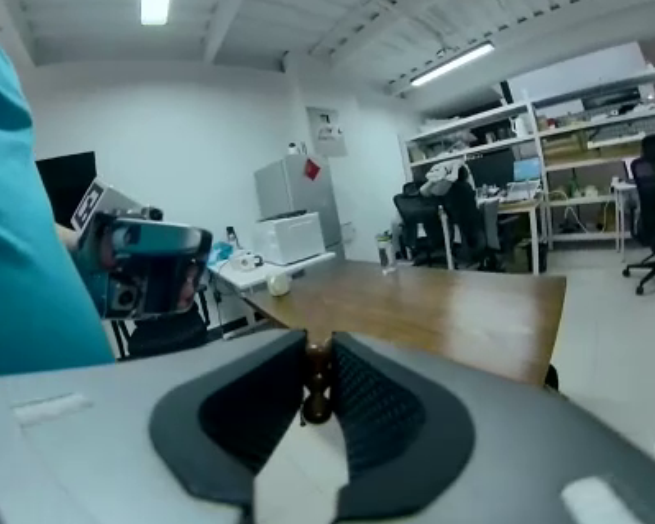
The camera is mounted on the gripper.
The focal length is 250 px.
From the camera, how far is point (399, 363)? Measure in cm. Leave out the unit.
8.2
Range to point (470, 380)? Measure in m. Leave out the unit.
0.067
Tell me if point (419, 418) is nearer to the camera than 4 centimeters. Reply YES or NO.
NO
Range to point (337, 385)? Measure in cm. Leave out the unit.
11.1
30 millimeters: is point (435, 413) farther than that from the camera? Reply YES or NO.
YES
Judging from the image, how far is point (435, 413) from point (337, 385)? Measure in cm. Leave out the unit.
6.1
